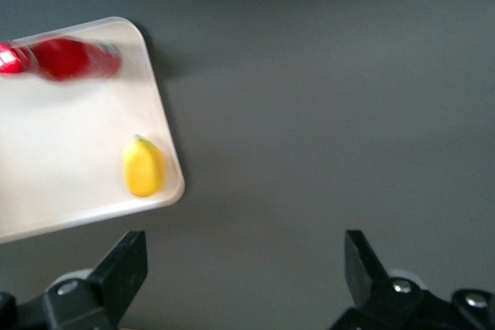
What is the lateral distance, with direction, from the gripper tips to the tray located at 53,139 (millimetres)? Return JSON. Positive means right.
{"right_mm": -287}
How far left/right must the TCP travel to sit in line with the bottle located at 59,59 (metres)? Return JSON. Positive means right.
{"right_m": -0.191}
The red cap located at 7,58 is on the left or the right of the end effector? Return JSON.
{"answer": "left"}
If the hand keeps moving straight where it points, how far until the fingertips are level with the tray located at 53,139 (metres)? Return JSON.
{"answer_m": 0.317}
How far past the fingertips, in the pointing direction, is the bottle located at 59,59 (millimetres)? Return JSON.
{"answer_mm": 186}
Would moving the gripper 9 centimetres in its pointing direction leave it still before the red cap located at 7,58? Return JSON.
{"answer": true}
